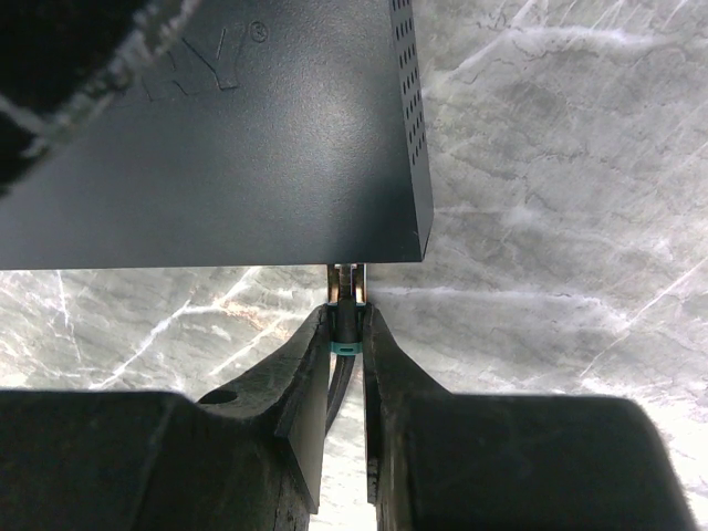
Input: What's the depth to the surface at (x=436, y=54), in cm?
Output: Roughly 9.9cm.
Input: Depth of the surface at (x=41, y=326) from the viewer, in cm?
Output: The surface at (x=41, y=326) sits about 20.6cm away.
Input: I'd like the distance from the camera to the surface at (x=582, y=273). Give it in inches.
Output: Looks like 4.8in.
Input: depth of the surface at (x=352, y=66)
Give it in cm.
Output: Estimated at 8.7cm.
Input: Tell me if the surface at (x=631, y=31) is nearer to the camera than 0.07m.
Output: No
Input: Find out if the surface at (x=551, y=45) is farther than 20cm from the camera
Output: No
